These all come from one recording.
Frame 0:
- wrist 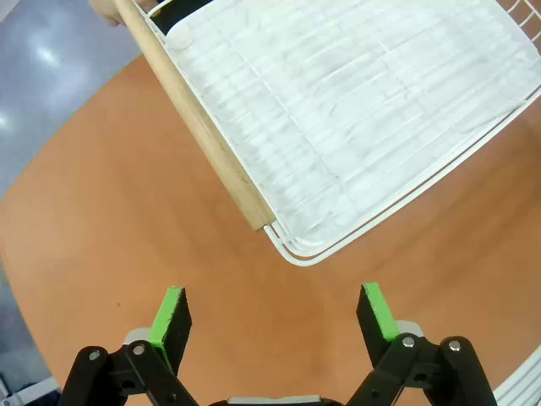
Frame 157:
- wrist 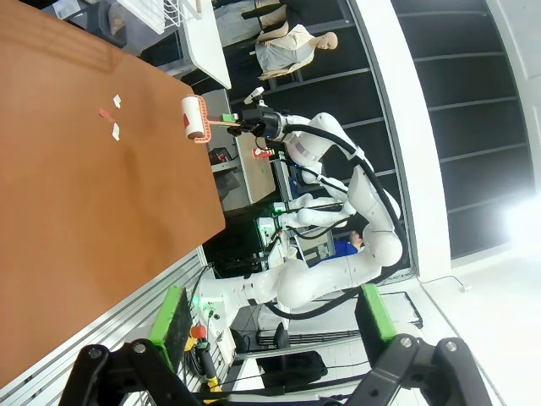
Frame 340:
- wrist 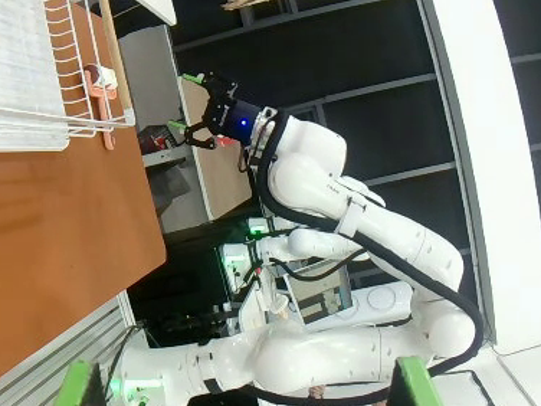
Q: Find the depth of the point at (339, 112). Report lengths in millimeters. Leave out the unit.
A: 3765
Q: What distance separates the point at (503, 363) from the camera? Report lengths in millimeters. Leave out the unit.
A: 3612
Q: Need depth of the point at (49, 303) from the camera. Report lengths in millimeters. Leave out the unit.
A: 675
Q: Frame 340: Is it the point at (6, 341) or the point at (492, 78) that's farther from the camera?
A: point at (492, 78)
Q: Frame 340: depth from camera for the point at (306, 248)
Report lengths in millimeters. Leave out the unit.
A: 2042
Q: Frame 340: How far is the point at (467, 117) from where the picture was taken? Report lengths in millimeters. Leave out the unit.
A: 3558
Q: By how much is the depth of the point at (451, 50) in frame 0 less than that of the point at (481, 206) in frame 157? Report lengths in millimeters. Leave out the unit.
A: 3247
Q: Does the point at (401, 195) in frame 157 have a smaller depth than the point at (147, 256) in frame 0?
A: no
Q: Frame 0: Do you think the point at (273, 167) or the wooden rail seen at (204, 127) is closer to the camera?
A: wooden rail seen at (204, 127)
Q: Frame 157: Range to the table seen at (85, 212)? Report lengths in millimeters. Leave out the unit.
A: 481
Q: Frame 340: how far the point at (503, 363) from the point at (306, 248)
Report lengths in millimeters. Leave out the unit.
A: 2503
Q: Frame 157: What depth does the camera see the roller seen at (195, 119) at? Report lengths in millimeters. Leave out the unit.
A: 707
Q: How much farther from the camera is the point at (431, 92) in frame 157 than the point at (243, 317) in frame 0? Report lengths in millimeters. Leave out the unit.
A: 3023
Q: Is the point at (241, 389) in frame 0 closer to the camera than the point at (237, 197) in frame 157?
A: yes
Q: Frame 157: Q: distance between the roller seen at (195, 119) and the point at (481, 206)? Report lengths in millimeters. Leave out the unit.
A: 4188
